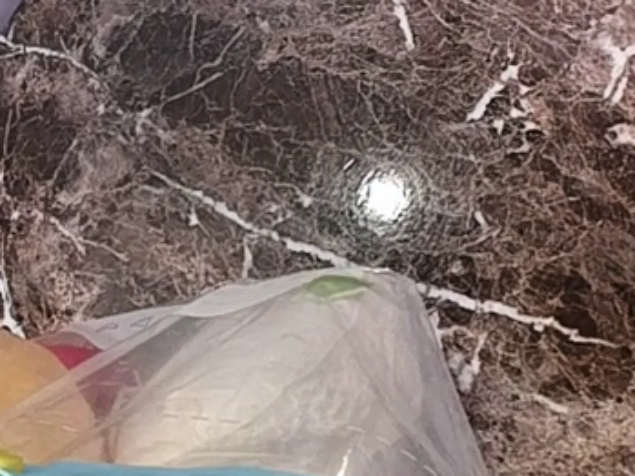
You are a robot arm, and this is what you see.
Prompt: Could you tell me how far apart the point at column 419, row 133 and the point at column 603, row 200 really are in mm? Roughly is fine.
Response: 100

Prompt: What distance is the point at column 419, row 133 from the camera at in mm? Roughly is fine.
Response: 317

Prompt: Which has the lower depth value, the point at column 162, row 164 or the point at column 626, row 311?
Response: point at column 626, row 311

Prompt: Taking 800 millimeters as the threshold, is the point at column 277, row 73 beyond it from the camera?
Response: nope

